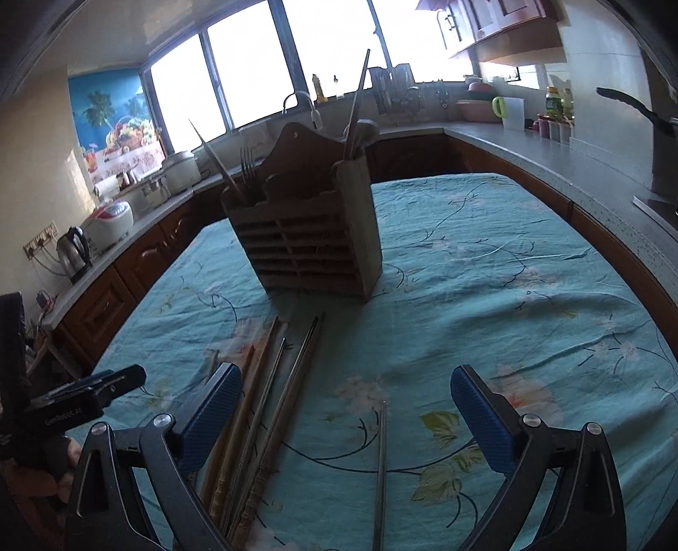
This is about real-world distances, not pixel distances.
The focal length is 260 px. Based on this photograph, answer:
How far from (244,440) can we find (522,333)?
24.4 centimetres

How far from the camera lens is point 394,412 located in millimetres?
166

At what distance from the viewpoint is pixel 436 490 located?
115 mm

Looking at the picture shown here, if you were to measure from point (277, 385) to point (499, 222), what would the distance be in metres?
0.355

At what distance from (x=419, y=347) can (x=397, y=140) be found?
45.25 inches

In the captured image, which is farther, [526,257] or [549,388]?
[526,257]

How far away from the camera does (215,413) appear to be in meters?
0.082

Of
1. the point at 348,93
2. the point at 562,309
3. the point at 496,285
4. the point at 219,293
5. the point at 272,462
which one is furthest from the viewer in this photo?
the point at 348,93

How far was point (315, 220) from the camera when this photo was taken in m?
0.224

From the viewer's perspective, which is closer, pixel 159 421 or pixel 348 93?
pixel 159 421

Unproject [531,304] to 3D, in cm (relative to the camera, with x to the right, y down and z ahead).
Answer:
(17.6, 1.3, 20.0)

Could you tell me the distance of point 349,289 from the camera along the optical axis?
10.37 inches

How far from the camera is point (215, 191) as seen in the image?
1291 millimetres

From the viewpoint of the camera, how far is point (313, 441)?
0.530 feet

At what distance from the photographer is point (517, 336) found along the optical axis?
183 mm

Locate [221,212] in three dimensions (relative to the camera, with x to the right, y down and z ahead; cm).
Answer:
(-72.2, -46.2, 137.2)

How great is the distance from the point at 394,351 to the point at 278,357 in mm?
104

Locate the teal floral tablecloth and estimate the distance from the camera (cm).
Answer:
(487, 296), 22.6 cm

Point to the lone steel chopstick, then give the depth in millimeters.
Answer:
[381, 457], 142 millimeters

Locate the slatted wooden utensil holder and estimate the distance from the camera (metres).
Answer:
[305,237], 0.241 metres
